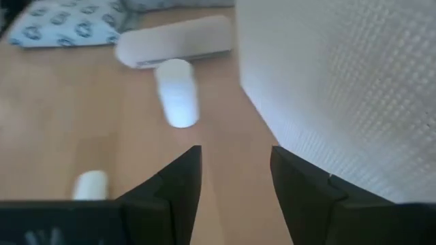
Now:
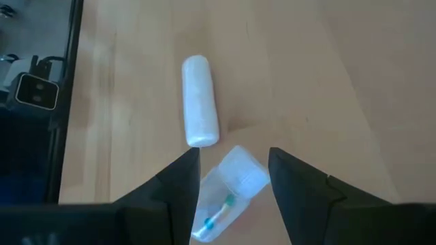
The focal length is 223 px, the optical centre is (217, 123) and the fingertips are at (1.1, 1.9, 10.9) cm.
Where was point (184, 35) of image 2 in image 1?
[90, 144]
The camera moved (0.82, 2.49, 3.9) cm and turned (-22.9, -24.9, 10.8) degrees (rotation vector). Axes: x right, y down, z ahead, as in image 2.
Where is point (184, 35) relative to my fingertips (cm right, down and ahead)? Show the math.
In image 1: (90, 144)
Lens distortion: small
Corrected for the turn = (90, 144) rotated by (22.9, 24.9, -10.8) degrees = (195, 68)
Parallax in y = 68 - 35 = 33 px
Pixels from centre = 68 - 123 = -55 px
Depth = (focal length * move down - pixels from centre * move ahead) / parallax = (223 * 2.49 - (-55) * 3.9) / 33 = (555.27 - (-214.5)) / 33 = 769.77 / 33 = 23.3 cm
Right of the camera = (x - centre x) * depth / focal length = (184 - 217) * 23.3 / 223 = -3.4 cm
Down from the camera = (y - centre y) * depth / focal length = (35 - 123) * 23.3 / 223 = -9.2 cm
Offset = (right, down, depth) - fingertips = (-3.4, -9.2, 23.3) - (1.1, 1.9, 10.9) = (-4.5, -11.1, 12.4) cm
Between the fingers? no
